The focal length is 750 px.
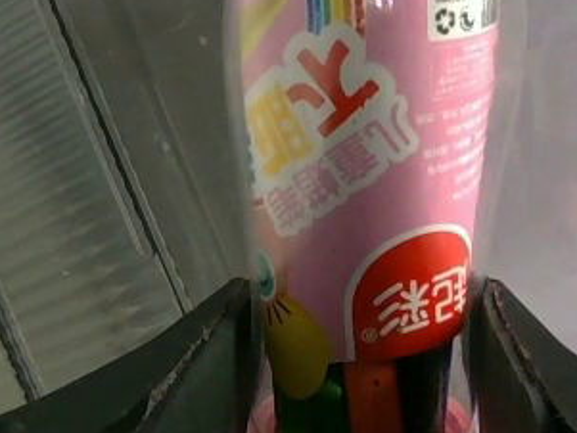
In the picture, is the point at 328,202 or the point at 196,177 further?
the point at 196,177

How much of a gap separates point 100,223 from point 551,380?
102 millimetres

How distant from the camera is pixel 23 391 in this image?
178 mm

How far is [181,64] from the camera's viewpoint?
1.087 ft

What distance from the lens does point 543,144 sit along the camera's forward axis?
28.0 centimetres

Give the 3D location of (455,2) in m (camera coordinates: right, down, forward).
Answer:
(0.024, -0.030, 0.104)

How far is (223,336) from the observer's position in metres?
0.122

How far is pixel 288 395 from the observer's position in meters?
0.126

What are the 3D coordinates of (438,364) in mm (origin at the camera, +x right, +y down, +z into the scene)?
(25, 25, 122)

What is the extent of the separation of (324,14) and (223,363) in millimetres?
56

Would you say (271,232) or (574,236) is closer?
(271,232)

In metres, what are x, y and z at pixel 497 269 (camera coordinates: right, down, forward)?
(0.084, 0.021, 0.295)

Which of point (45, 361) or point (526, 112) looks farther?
point (526, 112)

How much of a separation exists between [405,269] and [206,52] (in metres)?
0.232

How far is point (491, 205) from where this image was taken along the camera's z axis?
0.293m

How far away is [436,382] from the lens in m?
0.122

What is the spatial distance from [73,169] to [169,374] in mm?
75

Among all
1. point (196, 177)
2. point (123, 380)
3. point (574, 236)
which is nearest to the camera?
point (123, 380)

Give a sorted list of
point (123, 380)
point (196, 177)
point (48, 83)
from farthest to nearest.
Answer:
point (196, 177) → point (48, 83) → point (123, 380)

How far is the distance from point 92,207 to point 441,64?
8.5 centimetres

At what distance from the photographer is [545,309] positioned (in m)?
0.283

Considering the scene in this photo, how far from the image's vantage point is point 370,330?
0.117 meters

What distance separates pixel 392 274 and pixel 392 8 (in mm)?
39
